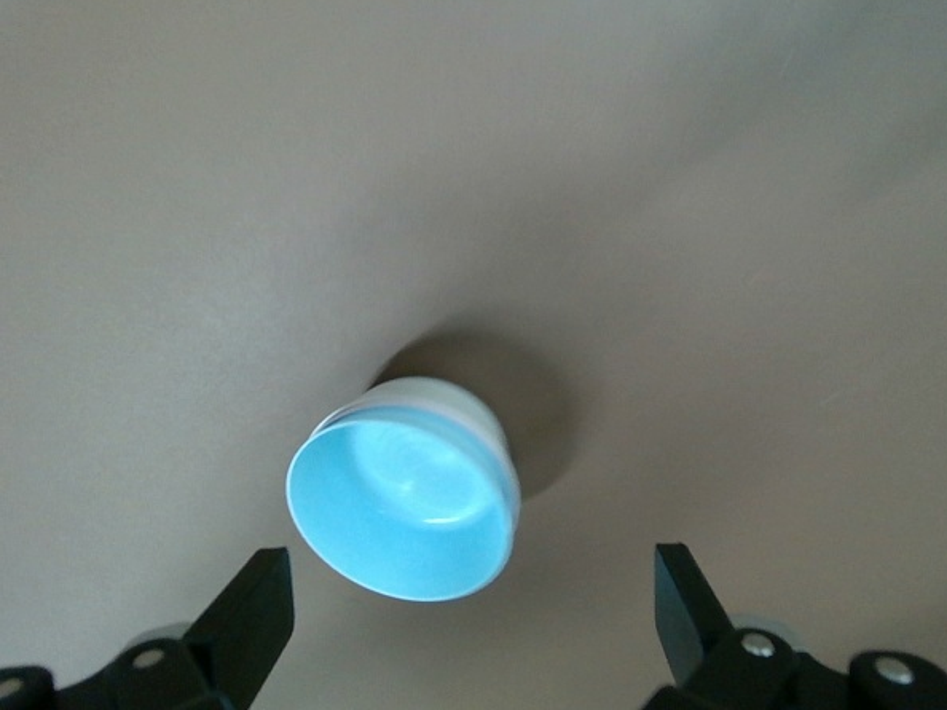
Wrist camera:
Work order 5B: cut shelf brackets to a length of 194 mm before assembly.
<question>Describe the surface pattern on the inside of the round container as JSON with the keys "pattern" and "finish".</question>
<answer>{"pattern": "plain", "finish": "glossy"}</answer>
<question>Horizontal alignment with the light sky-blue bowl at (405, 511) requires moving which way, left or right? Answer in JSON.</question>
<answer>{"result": "left"}</answer>
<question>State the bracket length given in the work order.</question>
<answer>194 mm</answer>
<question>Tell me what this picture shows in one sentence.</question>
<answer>A gripper with two black fingers is positioned near a blue and white cup that casts a shadow on a plain greyish surface.</answer>
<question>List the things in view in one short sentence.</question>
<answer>A light blue cup with a white outer layer sits on a plain greyish surface, with two black gripper fingers at the bottom edge.</answer>
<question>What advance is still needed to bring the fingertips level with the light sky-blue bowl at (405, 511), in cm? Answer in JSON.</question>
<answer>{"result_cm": 16.7}</answer>
